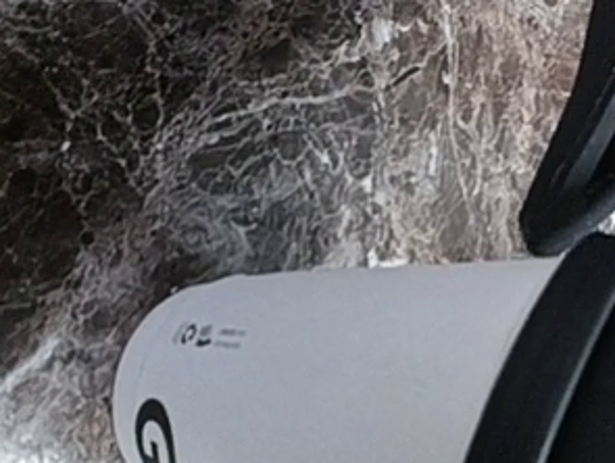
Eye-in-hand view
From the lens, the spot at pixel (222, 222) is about 19.0 cm away.
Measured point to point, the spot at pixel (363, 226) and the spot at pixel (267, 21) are 7.2 cm apart.
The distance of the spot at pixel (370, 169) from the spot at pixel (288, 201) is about 3.7 cm.
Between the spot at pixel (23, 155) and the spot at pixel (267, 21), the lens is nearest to the spot at pixel (23, 155).
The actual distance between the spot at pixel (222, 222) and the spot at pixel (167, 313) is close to 3.5 cm.
